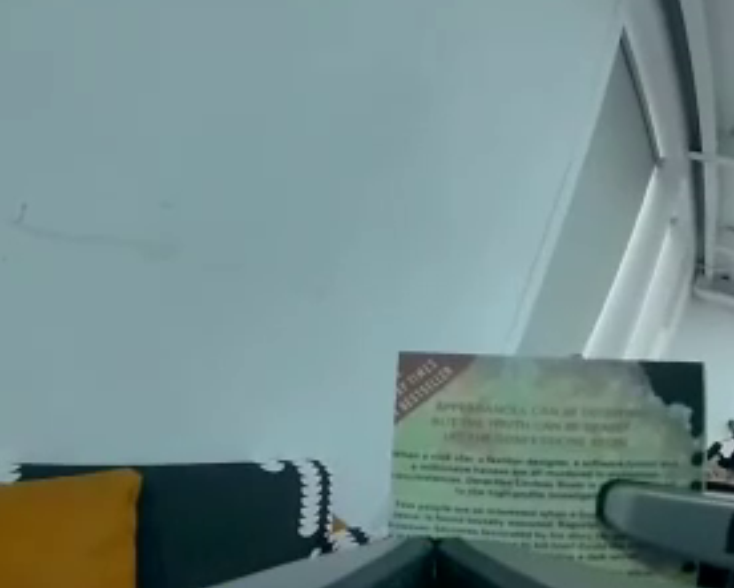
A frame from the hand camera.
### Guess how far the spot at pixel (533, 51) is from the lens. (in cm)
87.7 cm

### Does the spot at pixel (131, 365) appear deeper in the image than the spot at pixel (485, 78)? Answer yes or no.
no

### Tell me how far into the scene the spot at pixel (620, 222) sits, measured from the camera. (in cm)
217.9 cm

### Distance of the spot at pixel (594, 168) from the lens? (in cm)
167.3 cm

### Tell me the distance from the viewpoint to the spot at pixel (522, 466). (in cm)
16.3 cm

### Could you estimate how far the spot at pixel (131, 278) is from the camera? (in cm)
47.4 cm

